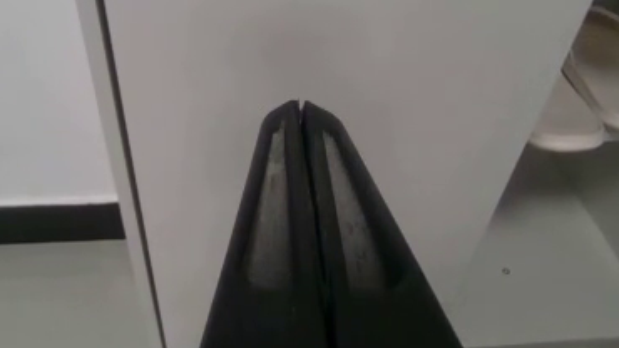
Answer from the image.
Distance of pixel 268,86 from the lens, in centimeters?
I'd say 25.9 cm.
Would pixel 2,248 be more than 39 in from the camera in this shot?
Nope
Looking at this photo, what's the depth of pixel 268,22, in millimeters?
Roughly 235 mm from the viewpoint.
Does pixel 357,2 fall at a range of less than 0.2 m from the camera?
Nope
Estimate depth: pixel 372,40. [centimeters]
Roughly 25.3 cm from the viewpoint.
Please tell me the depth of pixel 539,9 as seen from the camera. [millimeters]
I'd estimate 260 mm.
